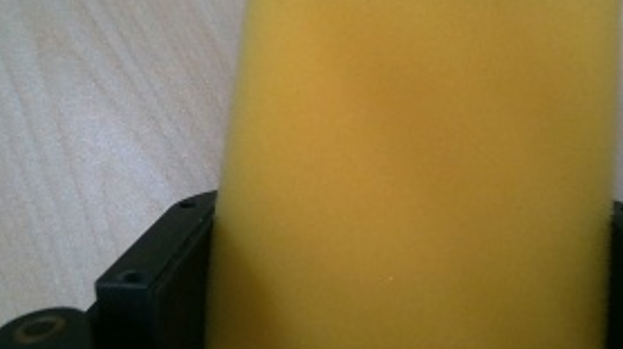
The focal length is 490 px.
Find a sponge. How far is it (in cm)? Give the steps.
Position in the image: (415, 206)
Edges: (218, 197), (607, 217)
Size in the image = √((607 − 218)² + (217 − 197)²) = 390 px
True size ≈ 6.8 cm
Distance from the camera = focal length × true size ÷ size in the image = 490 × 6.8 ÷ 390 = 8.5 cm
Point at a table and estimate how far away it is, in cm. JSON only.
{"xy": [45, 83], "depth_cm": 12.3}
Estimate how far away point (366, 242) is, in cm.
8.1
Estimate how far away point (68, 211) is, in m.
0.118
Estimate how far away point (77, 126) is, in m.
0.121
